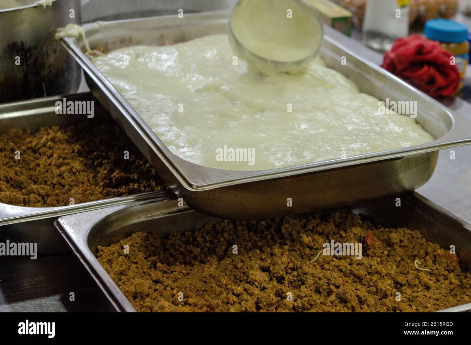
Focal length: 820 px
camera proximity the point at (449, 87) vs the white bechamel sauce at (250, 108):
white bechamel sauce at (250, 108)
camera depth of the red cloth (mm):
1151
the red cloth at (423, 65) ↔ the white bechamel sauce at (250, 108) distance (mm):
310
viewer distance to the point at (405, 117) (mm):
965
nearer to lens (the point at (165, 40) / the point at (453, 255)):
point at (453, 255)
the point at (449, 87) distance from the point at (165, 40) (mm):
417
